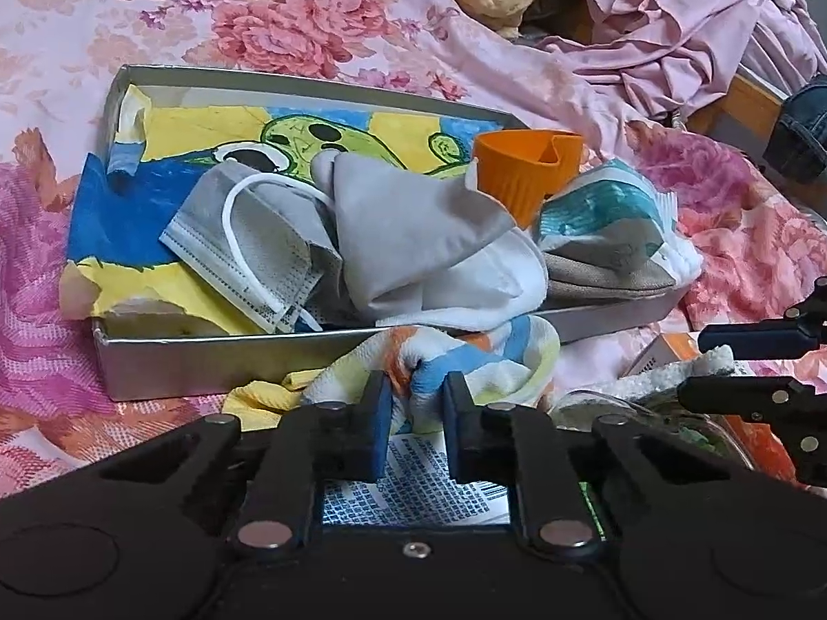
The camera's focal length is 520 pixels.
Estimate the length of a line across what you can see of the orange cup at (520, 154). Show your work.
True span ≈ 5.1 cm
Edges: (493, 131), (561, 190)
Apparent span = √((561 − 493)² + (190 − 131)²) = 90 px
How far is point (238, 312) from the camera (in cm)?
21.1
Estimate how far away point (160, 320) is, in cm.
15.6
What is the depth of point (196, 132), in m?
0.32
